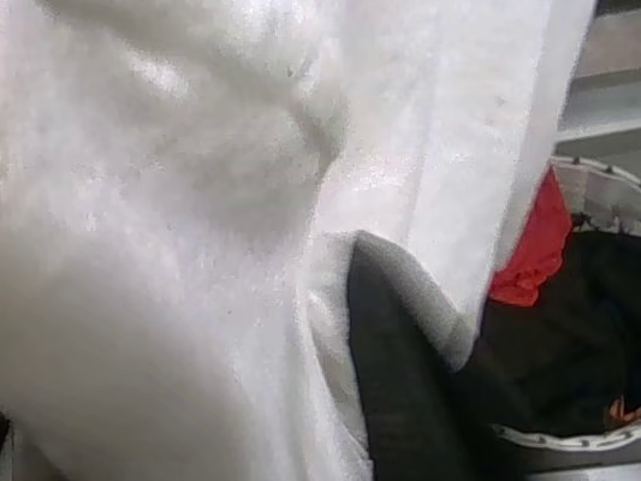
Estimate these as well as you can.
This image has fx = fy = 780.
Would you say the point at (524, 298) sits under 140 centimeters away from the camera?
Yes
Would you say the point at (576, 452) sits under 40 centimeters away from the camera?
No
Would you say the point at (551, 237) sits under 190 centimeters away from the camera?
Yes
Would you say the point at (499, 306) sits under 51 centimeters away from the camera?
No
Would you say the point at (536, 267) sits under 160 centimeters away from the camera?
Yes
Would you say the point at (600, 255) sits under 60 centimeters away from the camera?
No
